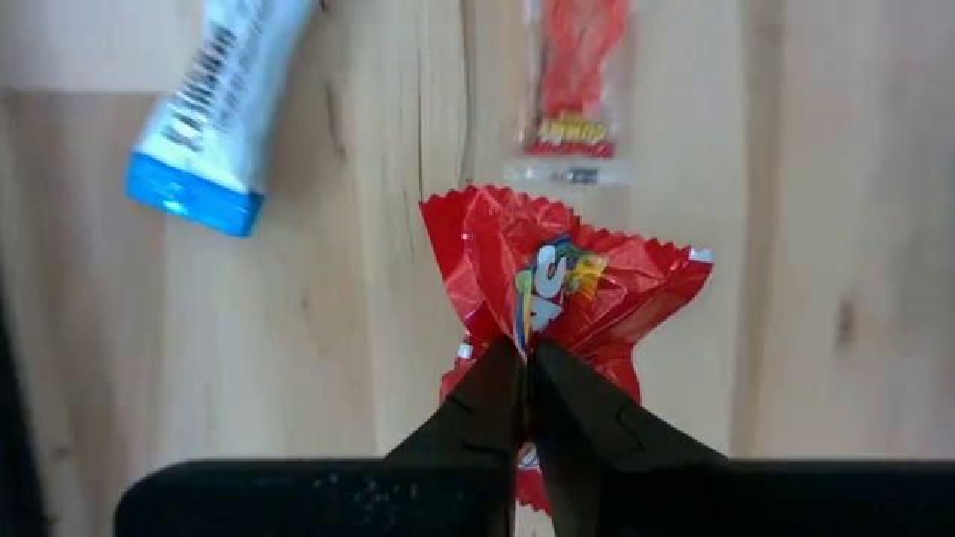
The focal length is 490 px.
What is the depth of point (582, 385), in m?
0.080
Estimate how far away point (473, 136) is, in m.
0.147
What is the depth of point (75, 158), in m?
0.128
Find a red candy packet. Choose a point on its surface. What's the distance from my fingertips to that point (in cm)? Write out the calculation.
Where the fingertips would meet: at (526, 357), depth ≈ 11.0 cm
Red candy packet: at (555, 278), depth ≈ 10.3 cm
Ahead = object depth − fingertip depth = 10.3 − 11.0 = -0.7 cm
Right of the fingertips ≈ 0.6 cm
Down from the fingertips ≈ -1.8 cm
Total distance = √(ahead² + right² + down²) = √((-0.7)² + 0.6² + (-1.8)²) = 2.0 cm
